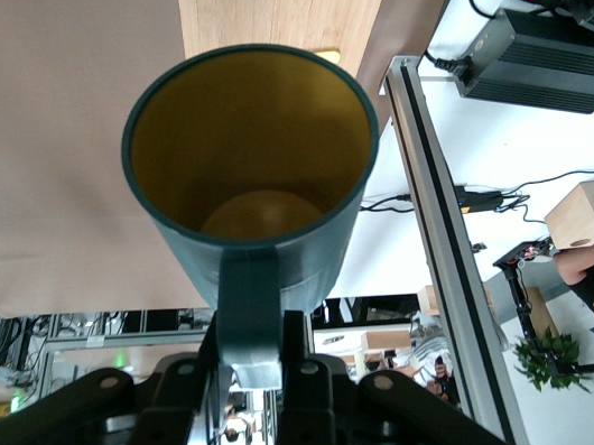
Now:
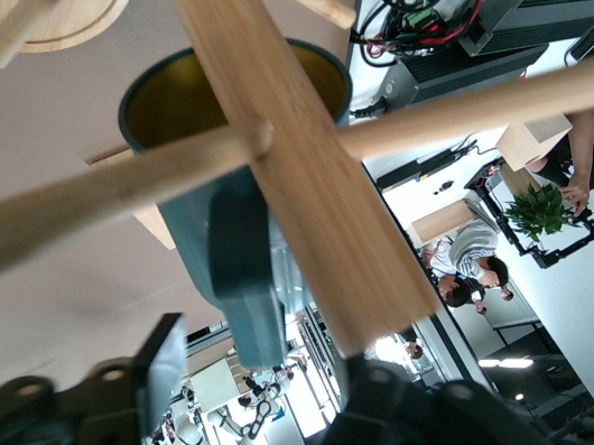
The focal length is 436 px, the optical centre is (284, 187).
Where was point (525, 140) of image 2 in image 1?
[580, 213]
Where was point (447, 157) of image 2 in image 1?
[495, 198]
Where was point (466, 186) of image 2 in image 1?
[496, 263]
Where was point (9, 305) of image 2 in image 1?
[26, 135]
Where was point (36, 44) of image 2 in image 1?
out of view
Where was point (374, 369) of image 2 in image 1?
on the gripper
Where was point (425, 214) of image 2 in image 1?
hidden
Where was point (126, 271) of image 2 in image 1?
hidden
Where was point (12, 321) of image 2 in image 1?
[20, 163]
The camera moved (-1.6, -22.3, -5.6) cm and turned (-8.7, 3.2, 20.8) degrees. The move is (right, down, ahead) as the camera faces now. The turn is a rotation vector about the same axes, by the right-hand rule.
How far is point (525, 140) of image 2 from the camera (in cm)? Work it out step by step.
Same point in image 1: (580, 213)
Lens distortion: small
Without the rotation = (580, 213) rotated by (8.7, -3.2, -20.8) degrees = (530, 47)
Parallax in y = 47 − 140 = -93 px
Pixels from centre = 47 − 187 = -140 px
Depth = (focal length × move down − pixels from centre × move ahead) ÷ parallax = (436 × (-22.3) − (-140) × (-5.6)) ÷ (-93) = (-9722.8 − 784) ÷ (-93) = -10506.8 ÷ (-93) = 113.0 cm
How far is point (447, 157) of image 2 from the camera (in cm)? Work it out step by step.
Same point in image 1: (495, 198)
Lens distortion: small
Without the rotation = (495, 198) rotated by (8.7, -3.2, -20.8) degrees = (449, 62)
Parallax in y = 62 − 157 = -95 px
Pixels from centre = 62 − 187 = -125 px
Depth = (focal length × move down − pixels from centre × move ahead) ÷ parallax = (436 × (-22.3) − (-125) × (-5.6)) ÷ (-95) = (-9722.8 − 700) ÷ (-95) = -10422.8 ÷ (-95) = 109.7 cm
